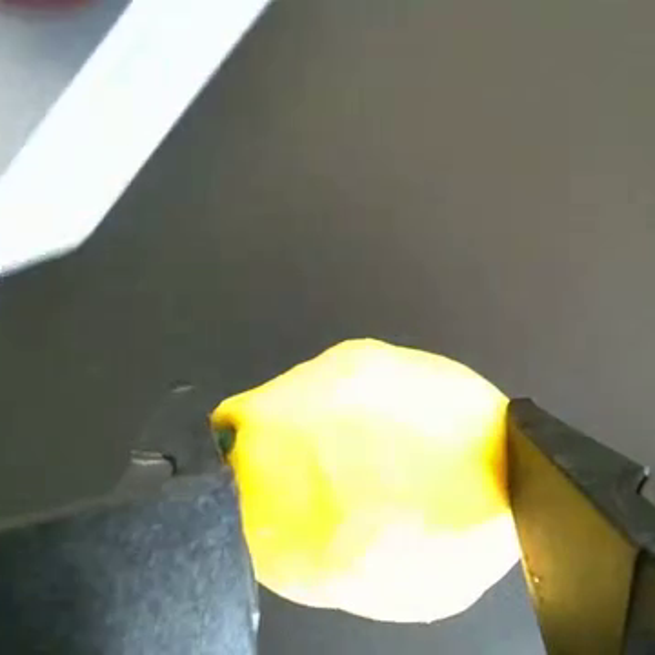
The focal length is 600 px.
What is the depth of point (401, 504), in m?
0.09
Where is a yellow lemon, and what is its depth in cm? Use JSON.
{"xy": [368, 455], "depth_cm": 9.3}
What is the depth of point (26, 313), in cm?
18.9
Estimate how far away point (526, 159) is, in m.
0.19
